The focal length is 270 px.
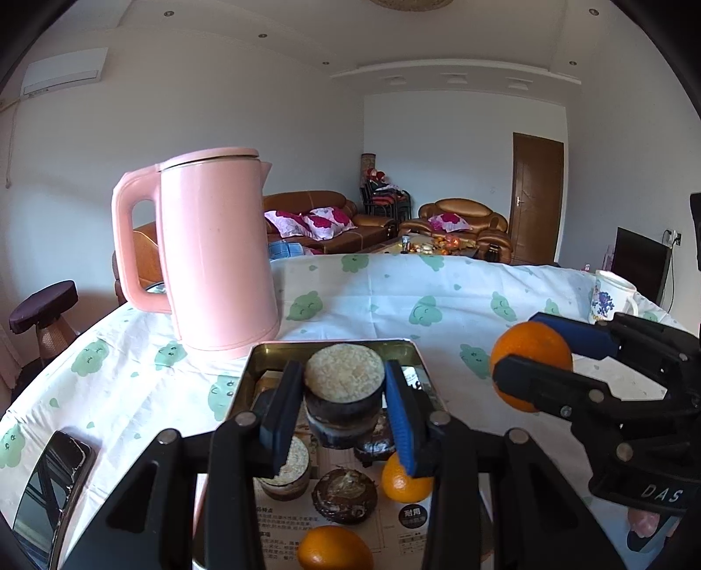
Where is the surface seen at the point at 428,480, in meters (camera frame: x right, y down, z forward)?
(0.051, 0.108, 0.128)

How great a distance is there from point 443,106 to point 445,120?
281 mm

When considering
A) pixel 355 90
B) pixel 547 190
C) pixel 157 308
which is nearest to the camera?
pixel 157 308

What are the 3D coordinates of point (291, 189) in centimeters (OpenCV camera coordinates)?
(-65.7, -139.4, 314.6)

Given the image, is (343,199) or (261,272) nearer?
(261,272)

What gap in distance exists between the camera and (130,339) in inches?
10.83

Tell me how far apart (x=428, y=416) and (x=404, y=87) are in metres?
4.99

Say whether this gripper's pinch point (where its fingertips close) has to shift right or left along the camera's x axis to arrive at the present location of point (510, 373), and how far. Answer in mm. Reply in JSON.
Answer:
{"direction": "right", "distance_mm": 71}

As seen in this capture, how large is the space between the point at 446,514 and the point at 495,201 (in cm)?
452.4

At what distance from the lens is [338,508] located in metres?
0.12

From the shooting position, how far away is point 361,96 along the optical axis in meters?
3.88

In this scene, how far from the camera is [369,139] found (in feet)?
13.86

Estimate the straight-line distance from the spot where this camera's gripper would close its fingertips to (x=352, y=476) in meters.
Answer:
0.07

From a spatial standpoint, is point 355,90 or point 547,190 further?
point 355,90

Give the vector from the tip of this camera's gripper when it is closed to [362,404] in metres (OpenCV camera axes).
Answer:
(0.008, 0.008, -0.027)

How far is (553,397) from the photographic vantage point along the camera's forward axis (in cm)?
7.3

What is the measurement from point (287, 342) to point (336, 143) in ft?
13.88

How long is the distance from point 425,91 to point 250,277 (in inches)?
193.46

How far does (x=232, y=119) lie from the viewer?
2.16 m

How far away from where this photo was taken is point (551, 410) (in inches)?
2.87

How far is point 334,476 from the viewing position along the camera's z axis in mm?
141

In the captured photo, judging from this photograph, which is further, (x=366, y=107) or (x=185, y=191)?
(x=366, y=107)

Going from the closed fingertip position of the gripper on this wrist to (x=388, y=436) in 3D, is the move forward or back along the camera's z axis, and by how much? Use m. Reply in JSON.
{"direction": "forward", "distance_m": 0.034}

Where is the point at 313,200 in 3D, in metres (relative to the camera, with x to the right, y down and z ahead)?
(-0.363, -1.234, 3.159)

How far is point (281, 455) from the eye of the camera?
0.238 feet

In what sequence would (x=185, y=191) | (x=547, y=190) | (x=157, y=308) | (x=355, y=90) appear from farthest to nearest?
(x=355, y=90) → (x=547, y=190) → (x=157, y=308) → (x=185, y=191)
